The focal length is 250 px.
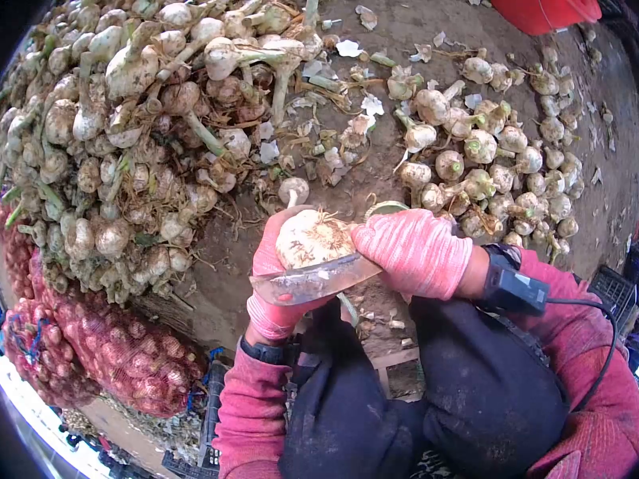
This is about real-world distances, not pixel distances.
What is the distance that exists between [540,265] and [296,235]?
0.251 metres

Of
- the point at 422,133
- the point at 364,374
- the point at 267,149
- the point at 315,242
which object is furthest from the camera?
the point at 267,149

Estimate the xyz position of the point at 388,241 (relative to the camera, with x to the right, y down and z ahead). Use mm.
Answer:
(56, 2, 192)

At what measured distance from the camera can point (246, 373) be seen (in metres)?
0.215

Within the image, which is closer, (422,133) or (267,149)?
(422,133)

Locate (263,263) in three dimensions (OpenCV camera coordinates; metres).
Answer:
(-0.052, 0.022, 0.219)

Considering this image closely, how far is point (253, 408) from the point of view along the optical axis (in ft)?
0.711

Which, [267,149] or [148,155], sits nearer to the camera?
[148,155]

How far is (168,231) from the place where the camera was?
36.3 cm

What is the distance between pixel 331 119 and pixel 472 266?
12.58 inches

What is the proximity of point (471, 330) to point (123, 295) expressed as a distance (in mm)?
611

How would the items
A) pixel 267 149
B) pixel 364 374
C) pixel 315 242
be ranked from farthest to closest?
pixel 267 149 → pixel 364 374 → pixel 315 242

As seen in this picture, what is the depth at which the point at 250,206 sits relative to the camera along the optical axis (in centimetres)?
43.9

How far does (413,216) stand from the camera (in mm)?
201

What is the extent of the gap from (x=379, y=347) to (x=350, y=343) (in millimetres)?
303

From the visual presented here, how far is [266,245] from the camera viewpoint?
0.725 feet

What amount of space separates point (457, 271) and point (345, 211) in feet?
0.878

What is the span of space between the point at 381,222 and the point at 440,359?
0.155 meters

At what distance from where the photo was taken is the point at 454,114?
1.068 feet

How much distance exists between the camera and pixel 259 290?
0.164 metres

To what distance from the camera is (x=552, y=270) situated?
172 millimetres

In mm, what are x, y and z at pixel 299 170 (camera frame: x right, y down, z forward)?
(-35, -118, 411)
